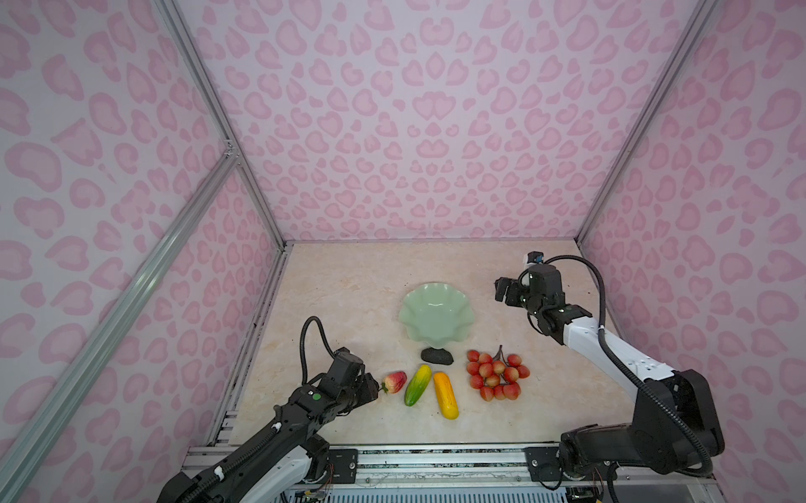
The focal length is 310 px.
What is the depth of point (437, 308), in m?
1.021
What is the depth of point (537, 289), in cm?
69.0
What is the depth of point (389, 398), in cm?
84.1
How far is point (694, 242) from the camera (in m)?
0.782
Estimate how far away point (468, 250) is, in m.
1.205
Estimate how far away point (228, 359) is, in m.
0.957
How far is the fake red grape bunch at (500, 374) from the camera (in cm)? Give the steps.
Opposite edges: (470, 376), (531, 372)
True span ≈ 17.0 cm
Span in pixels = √((531 − 470)² + (376 − 372)²) = 61 px
Depth = focal length × true span ÷ span in pixels = 310 × 17.0 ÷ 61 = 86.4 cm
